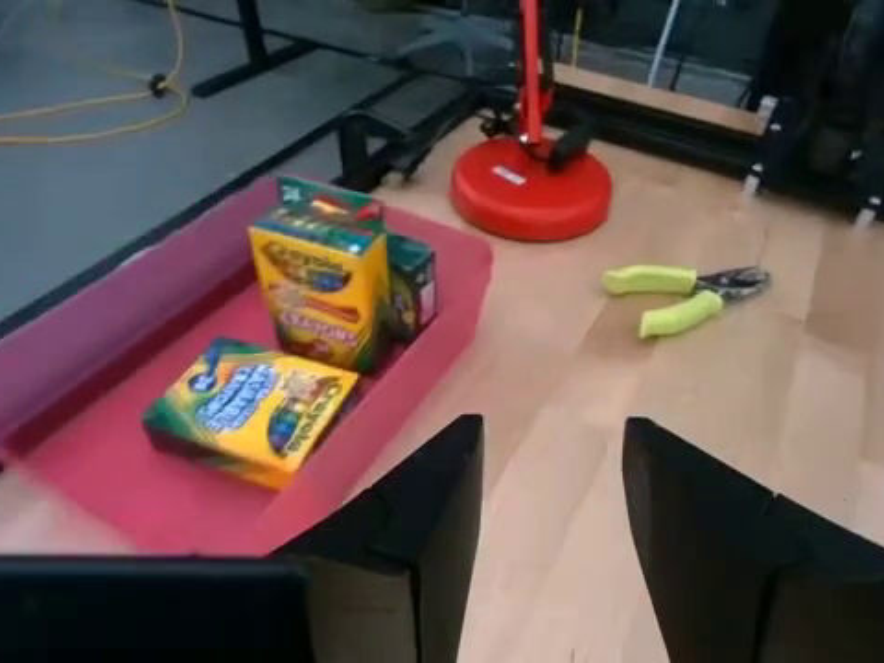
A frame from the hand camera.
Horizontal move in the image needed to bring the pink bin @ (x=45, y=398) to the pliers @ (x=717, y=288): right.
Toward the pliers @ (x=717, y=288), the pink bin @ (x=45, y=398) must move in the image in this vertical direction: up.
